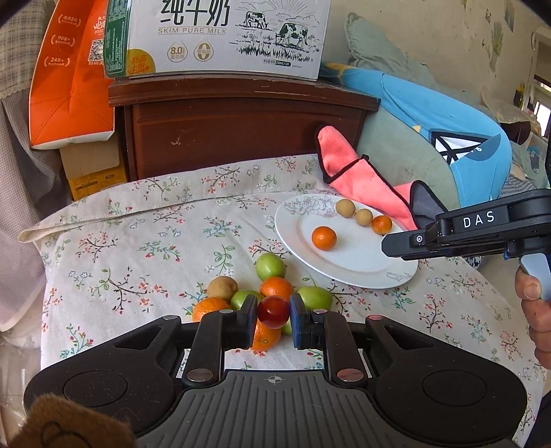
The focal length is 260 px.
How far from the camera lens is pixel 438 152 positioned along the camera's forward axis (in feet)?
1.21

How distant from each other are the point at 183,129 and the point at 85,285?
0.811 feet

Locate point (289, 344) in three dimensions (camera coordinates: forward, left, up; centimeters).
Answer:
(21.0, -1.1, -9.2)

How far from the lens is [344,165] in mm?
455

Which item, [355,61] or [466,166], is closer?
[466,166]

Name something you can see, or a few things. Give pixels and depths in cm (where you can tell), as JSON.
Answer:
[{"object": "small red cherry tomato", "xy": [274, 312], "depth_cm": 13.8}, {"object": "dark wooden cabinet", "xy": [241, 131], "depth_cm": 37.8}, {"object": "floral cloth", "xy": [138, 241], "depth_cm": 27.8}, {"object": "orange box", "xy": [72, 86]}, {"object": "milk carton box", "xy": [224, 34], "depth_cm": 29.9}]

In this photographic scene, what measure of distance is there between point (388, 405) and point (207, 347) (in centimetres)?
5.6

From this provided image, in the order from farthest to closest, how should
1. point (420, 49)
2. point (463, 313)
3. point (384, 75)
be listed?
point (420, 49) → point (384, 75) → point (463, 313)

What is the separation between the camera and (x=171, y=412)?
0.04 m

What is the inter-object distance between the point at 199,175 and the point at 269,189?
11.9 centimetres

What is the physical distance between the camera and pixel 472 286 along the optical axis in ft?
0.99

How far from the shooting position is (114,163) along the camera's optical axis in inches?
16.05

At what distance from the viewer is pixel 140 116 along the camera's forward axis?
0.946 ft

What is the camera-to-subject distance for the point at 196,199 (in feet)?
1.18

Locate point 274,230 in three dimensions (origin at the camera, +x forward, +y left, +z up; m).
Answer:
(0.331, 0.002, 0.010)

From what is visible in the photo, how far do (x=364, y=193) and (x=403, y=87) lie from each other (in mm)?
236

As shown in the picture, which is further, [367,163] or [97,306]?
[367,163]

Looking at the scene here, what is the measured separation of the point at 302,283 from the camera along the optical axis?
10.48 inches
